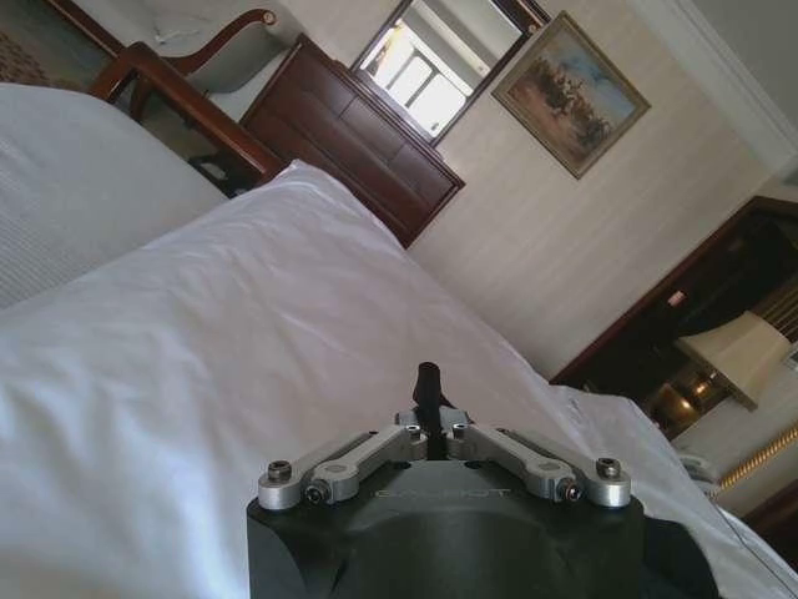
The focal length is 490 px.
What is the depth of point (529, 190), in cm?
319.2
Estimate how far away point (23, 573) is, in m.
0.211
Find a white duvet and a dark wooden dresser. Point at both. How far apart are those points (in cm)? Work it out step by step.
White duvet: at (269, 330), depth ≈ 52.3 cm
Dark wooden dresser: at (314, 115), depth ≈ 260.2 cm
Offset in the image plane ≈ 108.8 cm
Depth offset = 260.2 - 52.3 = 207.9 cm
Straight-line distance = √(offset in the image plane² + depth offset²) = √(108.8² + 207.9²) = 234.6 cm
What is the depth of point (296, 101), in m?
2.576
